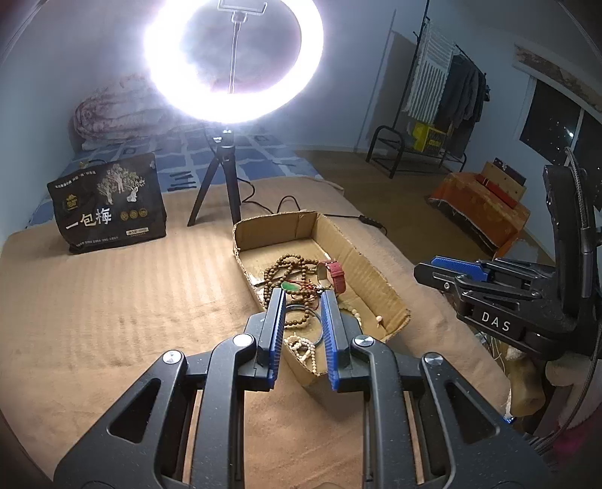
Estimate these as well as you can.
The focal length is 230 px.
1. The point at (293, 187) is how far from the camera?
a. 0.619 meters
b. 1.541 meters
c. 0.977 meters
a.
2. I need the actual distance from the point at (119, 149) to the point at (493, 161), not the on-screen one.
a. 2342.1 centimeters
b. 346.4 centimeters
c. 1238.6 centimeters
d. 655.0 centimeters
b.
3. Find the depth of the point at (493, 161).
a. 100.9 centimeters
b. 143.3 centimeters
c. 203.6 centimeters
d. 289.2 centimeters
c.
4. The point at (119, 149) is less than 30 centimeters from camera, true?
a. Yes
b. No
b.
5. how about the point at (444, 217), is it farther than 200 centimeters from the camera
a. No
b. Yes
a.
